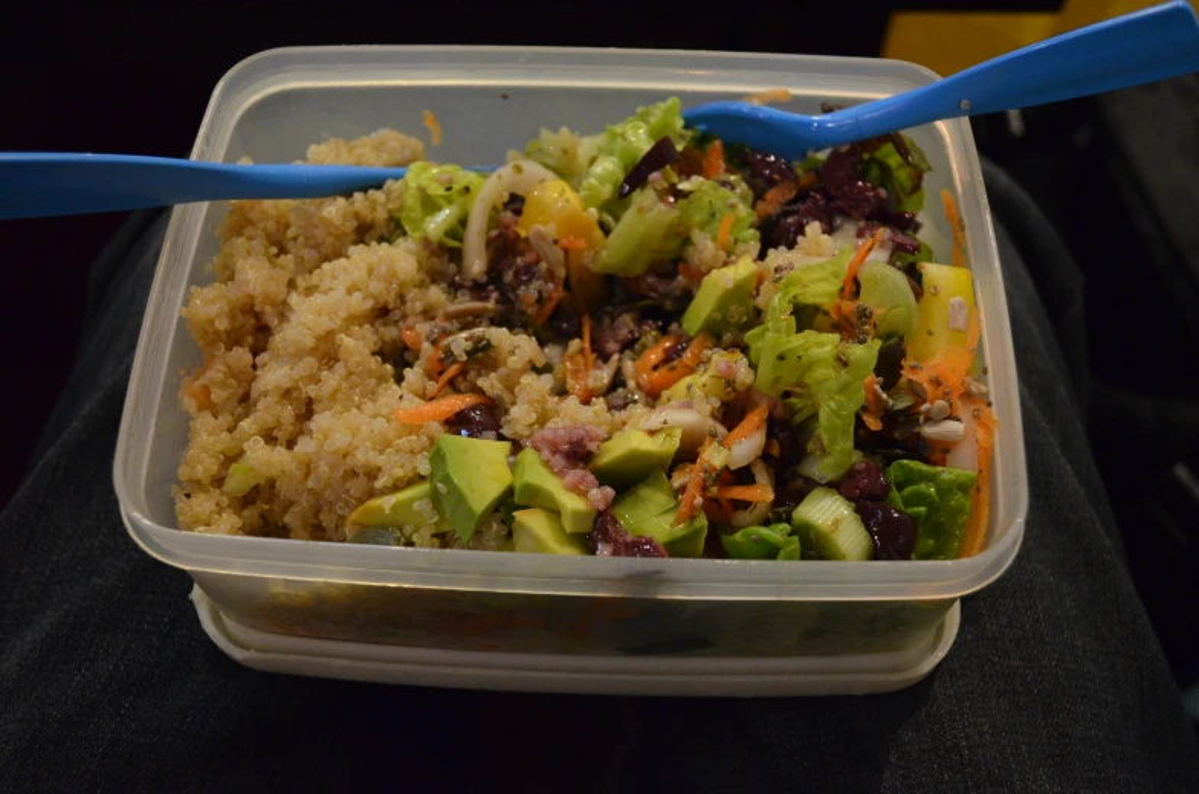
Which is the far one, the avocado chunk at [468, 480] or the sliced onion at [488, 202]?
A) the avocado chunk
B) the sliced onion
B
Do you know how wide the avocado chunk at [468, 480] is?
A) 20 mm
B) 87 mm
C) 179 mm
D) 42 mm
A
